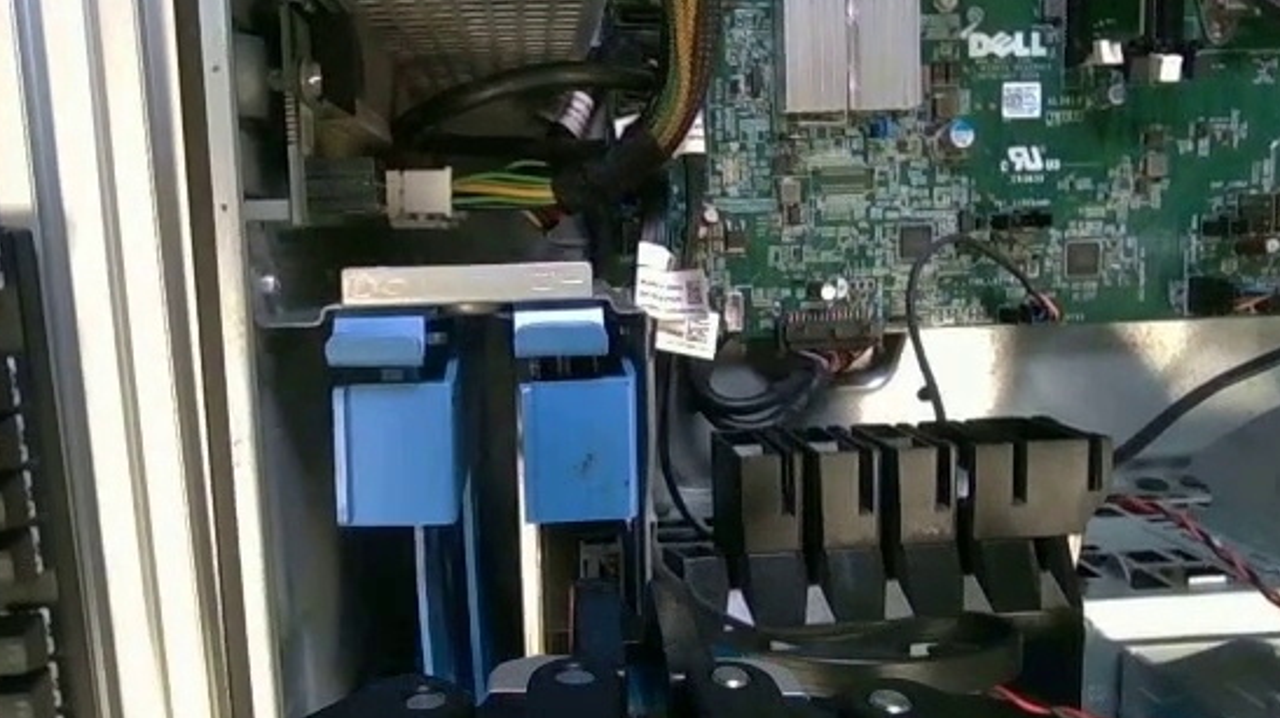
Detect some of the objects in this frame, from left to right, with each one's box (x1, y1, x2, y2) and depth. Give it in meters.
black cable bundle: [391, 61, 658, 150]; 0.227 m
black cable bundle: [686, 358, 831, 430]; 0.302 m
black plastic bracket: [711, 433, 807, 627]; 0.236 m
black plastic bracket: [798, 430, 887, 622]; 0.236 m
black plastic bracket: [852, 426, 964, 615]; 0.237 m

